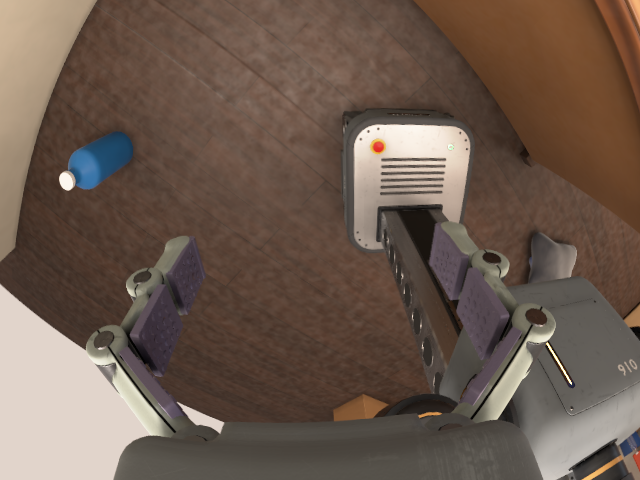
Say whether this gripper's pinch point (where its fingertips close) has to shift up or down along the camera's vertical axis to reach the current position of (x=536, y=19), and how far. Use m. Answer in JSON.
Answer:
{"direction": "up", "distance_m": 0.435}

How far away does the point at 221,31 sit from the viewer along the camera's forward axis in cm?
88.6

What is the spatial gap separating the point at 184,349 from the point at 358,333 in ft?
3.396

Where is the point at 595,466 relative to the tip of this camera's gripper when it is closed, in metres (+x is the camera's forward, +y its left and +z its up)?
(0.041, -0.294, -0.237)

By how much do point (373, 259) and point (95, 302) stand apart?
1.585 m

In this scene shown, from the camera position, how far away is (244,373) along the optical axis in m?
1.831

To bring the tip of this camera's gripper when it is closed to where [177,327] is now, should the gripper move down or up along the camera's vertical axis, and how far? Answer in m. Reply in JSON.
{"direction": "down", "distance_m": 0.030}

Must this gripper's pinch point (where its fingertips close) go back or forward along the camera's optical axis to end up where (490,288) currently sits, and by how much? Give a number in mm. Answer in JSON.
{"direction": "back", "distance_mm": 46}

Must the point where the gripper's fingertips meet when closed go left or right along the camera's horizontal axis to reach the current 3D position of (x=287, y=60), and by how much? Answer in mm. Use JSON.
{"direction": "left", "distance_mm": 109}

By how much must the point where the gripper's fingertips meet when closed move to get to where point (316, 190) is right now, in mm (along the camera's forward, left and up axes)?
(1077, 12, 196)

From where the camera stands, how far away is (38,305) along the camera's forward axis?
5.056 feet

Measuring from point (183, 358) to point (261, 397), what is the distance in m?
0.615

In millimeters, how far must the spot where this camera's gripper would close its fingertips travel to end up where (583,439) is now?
322

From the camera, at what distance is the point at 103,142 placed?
0.915 meters

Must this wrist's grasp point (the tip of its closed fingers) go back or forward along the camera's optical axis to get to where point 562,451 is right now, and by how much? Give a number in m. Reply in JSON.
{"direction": "forward", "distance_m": 0.046}

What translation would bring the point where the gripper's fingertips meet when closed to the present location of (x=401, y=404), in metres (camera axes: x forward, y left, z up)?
(0.111, -0.075, -0.143)

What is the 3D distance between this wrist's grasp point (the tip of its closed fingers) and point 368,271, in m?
1.318

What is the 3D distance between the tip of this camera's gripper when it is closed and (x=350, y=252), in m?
1.242

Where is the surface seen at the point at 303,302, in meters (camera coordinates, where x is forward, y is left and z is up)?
(1.518, 0.080, -0.304)

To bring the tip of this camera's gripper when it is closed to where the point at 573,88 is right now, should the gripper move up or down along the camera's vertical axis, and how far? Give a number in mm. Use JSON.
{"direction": "up", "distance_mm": 336}
